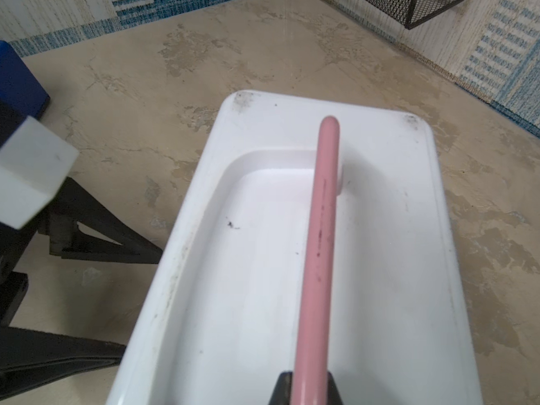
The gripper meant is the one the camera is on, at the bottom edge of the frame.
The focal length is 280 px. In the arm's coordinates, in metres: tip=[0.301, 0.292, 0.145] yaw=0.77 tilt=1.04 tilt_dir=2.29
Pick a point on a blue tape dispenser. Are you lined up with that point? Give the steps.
Blue tape dispenser: at (0, 73)
Where the gripper would land, going straight down: (301, 392)
Error right in the image ≈ -0.308 m
Error up in the image ≈ 0.282 m
Image right, in the arm's axes = (cos(yaw), sin(yaw)) = (cos(0.77), sin(0.77)) = (0.718, 0.696)
Image up, in the arm's axes = (-sin(yaw), cos(yaw)) = (-0.696, 0.718)
Move = error right × image right + error up × image up = -0.308 × (0.718, 0.696) + 0.282 × (-0.696, 0.718) = (-0.417, -0.012) m
Target = tip + move = (0.301, 0.292) + (-0.417, -0.012) = (-0.116, 0.280) m
Length of the move = √((-0.417)² + (-0.012)²) = 0.417 m
Lined up (within 0.02 m)? 0.417 ≥ 0.02, so no
